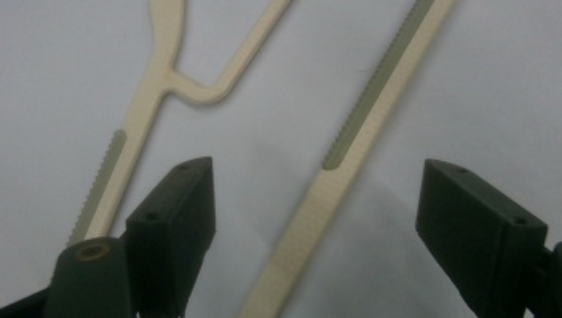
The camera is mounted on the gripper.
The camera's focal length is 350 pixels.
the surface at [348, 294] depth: 11.4 centimetres.
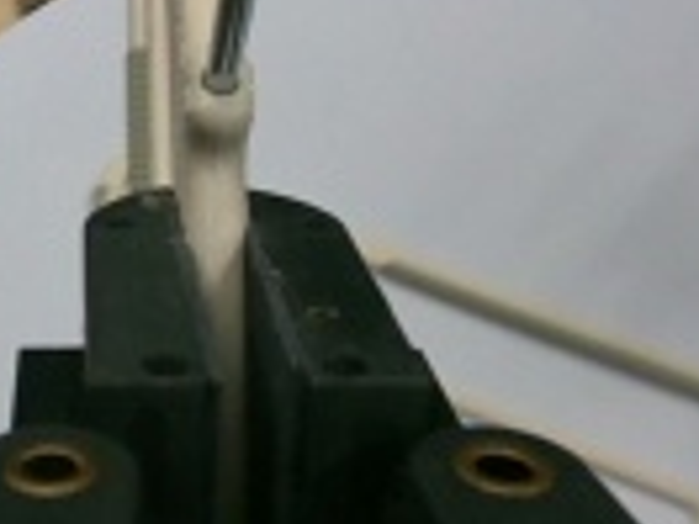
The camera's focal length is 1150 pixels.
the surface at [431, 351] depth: 50.0 centimetres.
